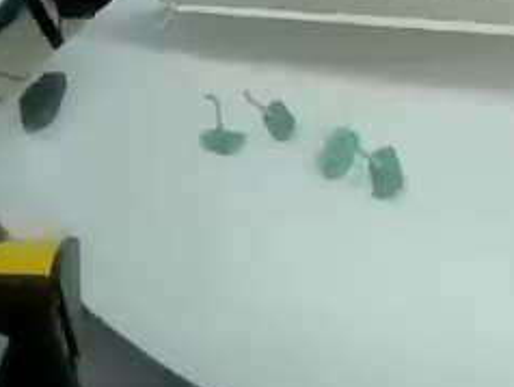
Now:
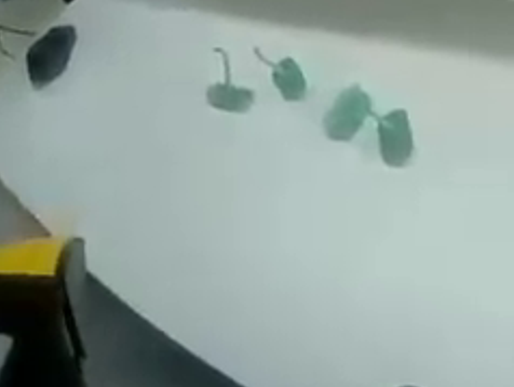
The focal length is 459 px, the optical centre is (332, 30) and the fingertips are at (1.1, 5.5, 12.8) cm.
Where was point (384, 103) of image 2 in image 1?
[372, 141]
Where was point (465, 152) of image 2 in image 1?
[454, 184]
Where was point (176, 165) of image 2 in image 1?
[172, 207]
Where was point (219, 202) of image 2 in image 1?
[217, 242]
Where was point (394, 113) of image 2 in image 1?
[382, 150]
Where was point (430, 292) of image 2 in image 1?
[427, 321]
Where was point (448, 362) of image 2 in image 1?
out of view
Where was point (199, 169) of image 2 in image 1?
[196, 211]
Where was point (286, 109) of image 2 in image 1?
[277, 150]
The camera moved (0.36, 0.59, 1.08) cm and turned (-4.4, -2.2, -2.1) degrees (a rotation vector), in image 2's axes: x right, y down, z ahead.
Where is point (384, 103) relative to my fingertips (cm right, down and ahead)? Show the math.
Same point in image 1: (372, 141)
Lens distortion: small
Corrected for the turn = (372, 141) rotated by (4.4, 2.2, 2.1) degrees = (386, 106)
Disparity in y = 106 − 103 = 3 px, too small to triangulate
Depth ≈ 35.3 cm
Right of the camera = (x − centre x) × depth / focal length = (384 − 332) × 35.3 / 459 = 4.0 cm
Down from the camera = (y − centre y) × depth / focal length = (103 − 30) × 35.3 / 459 = 5.6 cm
Offset = (right, down, depth) − fingertips = (4.0, 5.6, 35.3) − (1.1, 5.5, 12.8) = (2.9, 0.1, 22.5) cm
Between the fingers? no
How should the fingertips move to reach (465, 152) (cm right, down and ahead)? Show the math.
Same point in image 1: (454, 184)
Lens distortion: too large to triangulate
Depth ≈ 30.0 cm
Right of the camera ≈ 9.2 cm
Down from the camera ≈ 8.4 cm
Offset = (right, down, depth) − fingertips = (9.2, 8.4, 30.0) − (1.1, 5.5, 12.8) = (8.1, 2.9, 17.2) cm
Between the fingers? no
